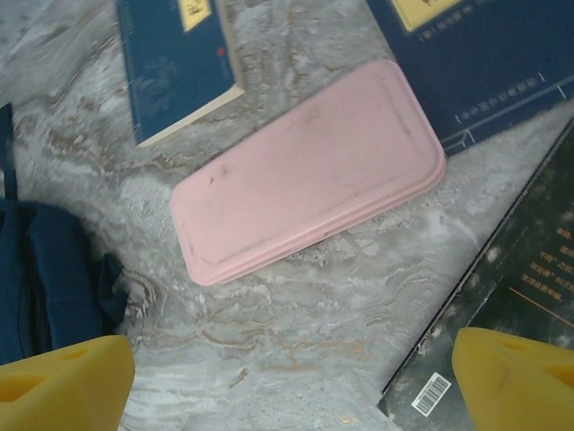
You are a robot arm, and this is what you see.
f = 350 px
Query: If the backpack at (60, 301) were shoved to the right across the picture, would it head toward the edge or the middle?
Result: the middle
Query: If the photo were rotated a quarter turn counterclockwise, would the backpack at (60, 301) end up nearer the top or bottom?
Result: bottom
